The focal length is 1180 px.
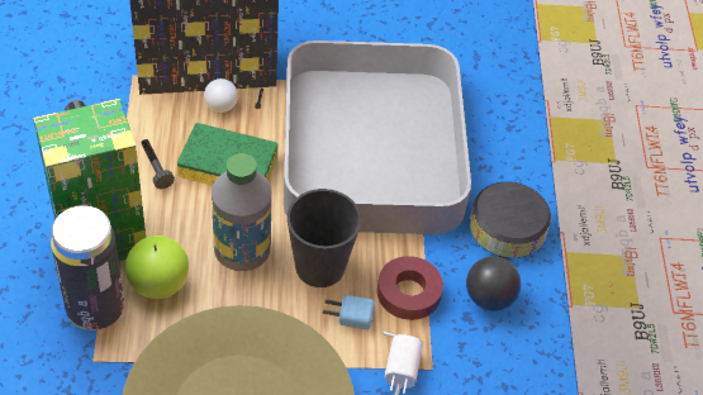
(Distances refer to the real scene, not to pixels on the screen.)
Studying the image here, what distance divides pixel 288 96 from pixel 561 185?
50.09 inches

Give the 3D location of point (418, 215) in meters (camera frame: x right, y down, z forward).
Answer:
(0.072, 0.020, 1.281)

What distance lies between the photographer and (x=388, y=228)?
1.30 m

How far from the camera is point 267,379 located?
3.864 feet

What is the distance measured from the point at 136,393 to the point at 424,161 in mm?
436

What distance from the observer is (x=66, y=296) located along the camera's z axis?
116.2 cm

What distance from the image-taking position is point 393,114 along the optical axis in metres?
1.41

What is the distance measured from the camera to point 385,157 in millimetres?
1367

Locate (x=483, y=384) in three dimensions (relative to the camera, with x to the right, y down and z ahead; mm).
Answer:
(132, 187, 1198)

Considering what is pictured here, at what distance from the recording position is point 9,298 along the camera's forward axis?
1.22m

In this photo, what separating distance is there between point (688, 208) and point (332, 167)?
135.4 centimetres

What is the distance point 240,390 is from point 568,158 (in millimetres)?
1529

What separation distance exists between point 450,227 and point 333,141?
0.584 ft

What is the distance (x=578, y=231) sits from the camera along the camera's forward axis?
243.9cm

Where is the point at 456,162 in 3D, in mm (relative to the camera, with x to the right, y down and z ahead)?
(121, -40, 1370)

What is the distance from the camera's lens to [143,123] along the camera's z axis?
54.30 inches

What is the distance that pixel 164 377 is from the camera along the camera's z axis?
3.816 ft
